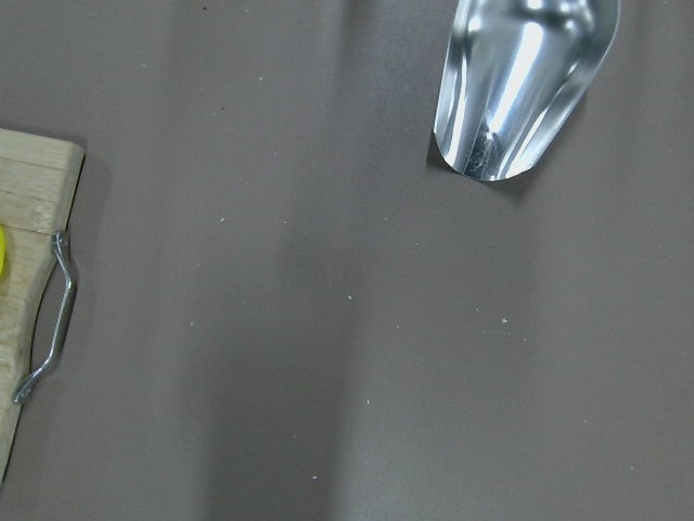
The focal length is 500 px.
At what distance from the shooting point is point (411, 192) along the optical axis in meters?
0.346

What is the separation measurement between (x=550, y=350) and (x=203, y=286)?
0.782 ft

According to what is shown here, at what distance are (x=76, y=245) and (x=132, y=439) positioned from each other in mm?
140

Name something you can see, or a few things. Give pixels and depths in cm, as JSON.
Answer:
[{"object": "metal scoop", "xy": [523, 81], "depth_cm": 32.7}]

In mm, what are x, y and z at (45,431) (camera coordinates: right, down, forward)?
(-208, 118, 342)

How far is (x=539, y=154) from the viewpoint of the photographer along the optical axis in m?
0.330

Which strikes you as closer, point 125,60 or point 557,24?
point 557,24

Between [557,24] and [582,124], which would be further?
[582,124]

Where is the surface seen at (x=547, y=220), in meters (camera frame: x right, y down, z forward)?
(0.135, -0.026, 0.340)

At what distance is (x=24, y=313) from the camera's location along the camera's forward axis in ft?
1.101

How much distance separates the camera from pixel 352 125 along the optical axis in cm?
35.3

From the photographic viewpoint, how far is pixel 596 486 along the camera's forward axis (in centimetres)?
32.3

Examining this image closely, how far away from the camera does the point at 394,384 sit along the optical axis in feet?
1.099

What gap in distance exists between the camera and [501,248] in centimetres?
34.0

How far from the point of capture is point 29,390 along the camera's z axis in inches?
13.40

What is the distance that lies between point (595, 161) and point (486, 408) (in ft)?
0.601

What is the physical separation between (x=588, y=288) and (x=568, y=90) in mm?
130
